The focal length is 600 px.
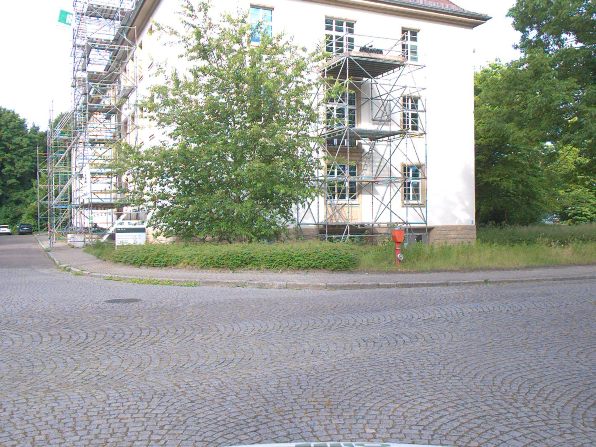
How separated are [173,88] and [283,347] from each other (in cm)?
1822

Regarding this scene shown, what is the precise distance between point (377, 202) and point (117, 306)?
21186mm

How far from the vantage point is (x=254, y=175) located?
20.5m

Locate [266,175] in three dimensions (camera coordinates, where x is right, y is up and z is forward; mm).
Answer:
(-1129, 1615, 21270)

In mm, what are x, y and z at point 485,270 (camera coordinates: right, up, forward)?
(5360, -1277, 17088)

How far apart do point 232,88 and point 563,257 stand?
13434 mm

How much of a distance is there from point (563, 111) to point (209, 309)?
54.8 ft

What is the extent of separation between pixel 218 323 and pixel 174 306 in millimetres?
2331

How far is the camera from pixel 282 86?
20877mm

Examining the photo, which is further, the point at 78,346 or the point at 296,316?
the point at 296,316

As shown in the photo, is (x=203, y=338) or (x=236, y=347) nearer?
(x=236, y=347)

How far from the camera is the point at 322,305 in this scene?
10518 mm

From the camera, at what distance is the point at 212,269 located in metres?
18.1

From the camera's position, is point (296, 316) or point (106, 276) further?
point (106, 276)

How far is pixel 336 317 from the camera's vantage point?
9.29 metres

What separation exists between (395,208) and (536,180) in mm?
15613

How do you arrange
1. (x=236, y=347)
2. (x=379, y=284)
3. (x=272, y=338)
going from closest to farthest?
(x=236, y=347)
(x=272, y=338)
(x=379, y=284)

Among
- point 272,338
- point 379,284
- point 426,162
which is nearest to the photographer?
point 272,338

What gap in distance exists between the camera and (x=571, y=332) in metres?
7.89

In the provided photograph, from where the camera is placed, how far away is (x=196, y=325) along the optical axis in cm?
880

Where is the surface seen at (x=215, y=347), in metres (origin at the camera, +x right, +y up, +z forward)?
(-1.02, -1.45, 7.43)

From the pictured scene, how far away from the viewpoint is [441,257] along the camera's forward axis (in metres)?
18.3

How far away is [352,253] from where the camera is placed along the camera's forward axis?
56.5 feet
